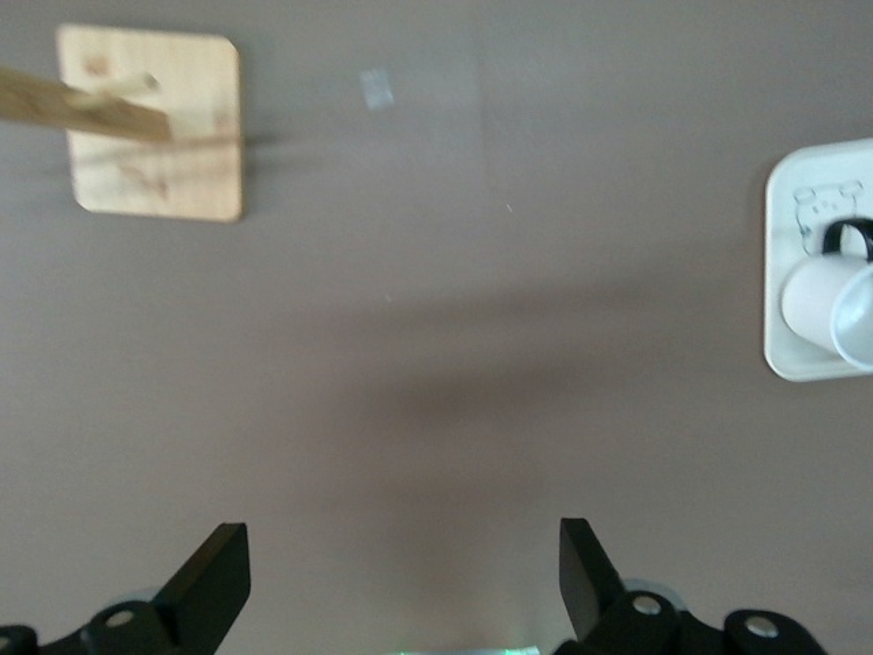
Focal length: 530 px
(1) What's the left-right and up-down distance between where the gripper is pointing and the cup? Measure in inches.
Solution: right by 13.2, up by 2.9
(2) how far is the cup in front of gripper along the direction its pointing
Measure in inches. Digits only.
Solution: 11.2
